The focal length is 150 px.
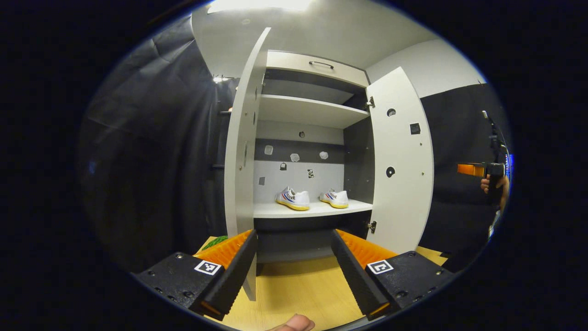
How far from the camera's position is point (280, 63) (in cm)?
46.3

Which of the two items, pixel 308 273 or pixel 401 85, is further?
pixel 308 273

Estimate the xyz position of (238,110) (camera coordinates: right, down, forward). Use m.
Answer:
(-0.071, -0.083, 0.170)

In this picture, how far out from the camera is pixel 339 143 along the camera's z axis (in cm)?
76.0

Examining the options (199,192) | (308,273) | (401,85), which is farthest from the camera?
(199,192)

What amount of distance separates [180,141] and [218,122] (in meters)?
0.38

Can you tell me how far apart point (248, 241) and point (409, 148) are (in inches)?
18.71

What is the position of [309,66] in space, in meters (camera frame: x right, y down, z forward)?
(0.068, -0.485, 0.487)

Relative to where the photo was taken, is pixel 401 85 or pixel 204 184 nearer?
pixel 401 85

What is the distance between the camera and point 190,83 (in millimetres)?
540

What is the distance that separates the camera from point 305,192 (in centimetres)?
49.1

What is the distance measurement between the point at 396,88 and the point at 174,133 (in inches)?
38.52

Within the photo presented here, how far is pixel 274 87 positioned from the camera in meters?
0.61

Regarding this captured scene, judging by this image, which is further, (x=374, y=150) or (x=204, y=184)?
(x=204, y=184)

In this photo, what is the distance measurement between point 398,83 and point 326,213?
0.58 m

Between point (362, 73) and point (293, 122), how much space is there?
0.48 m

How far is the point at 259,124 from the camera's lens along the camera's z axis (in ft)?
2.17

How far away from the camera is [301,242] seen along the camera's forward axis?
0.55 metres

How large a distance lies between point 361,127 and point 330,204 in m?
0.41

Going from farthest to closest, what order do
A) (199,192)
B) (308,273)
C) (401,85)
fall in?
1. (199,192)
2. (308,273)
3. (401,85)

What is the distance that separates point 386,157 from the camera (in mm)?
444

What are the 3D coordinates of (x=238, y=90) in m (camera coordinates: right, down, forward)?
(-0.077, -0.122, 0.172)

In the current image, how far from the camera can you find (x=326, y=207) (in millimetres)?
522
